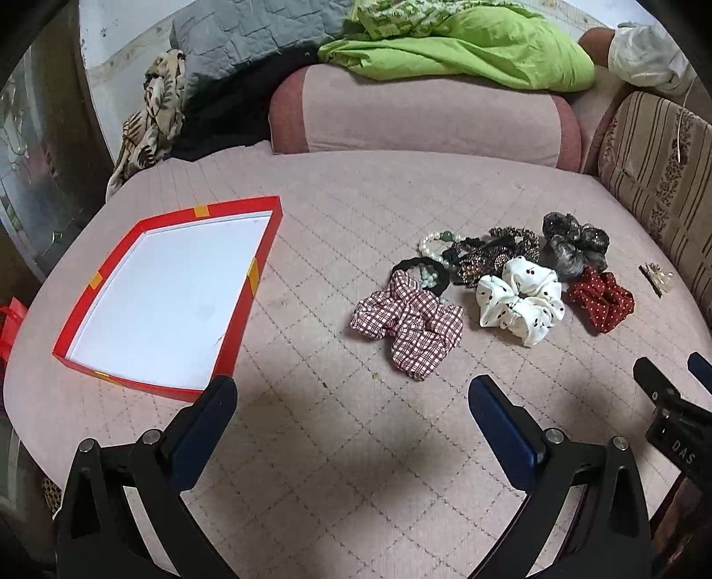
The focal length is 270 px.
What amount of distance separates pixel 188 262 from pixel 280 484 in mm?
268

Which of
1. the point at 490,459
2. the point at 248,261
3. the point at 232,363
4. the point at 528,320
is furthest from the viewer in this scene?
the point at 248,261

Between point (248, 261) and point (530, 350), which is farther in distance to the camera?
point (248, 261)

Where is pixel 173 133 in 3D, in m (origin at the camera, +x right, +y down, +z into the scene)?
(-0.539, -0.492, 0.574)

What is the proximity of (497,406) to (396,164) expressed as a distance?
0.461 m

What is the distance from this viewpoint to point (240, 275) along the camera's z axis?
26.9 cm

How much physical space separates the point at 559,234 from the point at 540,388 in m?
0.185

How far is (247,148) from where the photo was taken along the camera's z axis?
22.25 inches

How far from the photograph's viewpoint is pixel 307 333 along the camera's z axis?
8.86 inches

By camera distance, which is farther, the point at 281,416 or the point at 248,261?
the point at 248,261

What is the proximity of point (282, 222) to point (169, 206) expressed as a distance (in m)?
0.285

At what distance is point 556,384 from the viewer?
174mm

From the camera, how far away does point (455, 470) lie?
0.470ft

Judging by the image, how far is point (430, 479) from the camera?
5.55 inches

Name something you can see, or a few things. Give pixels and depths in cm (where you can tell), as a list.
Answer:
- pearl bracelet (434, 245)
- green sheet (467, 48)
- wall (116, 40)
- grey quilt (249, 35)
- pink bolster (423, 118): 48.4 cm
- pink quilted mattress (356, 445): 16.0 cm

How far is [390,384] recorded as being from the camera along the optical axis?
0.191 metres

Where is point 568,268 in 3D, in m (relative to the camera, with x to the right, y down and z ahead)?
(0.240, -0.033, 0.235)

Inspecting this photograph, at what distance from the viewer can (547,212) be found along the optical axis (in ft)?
1.107
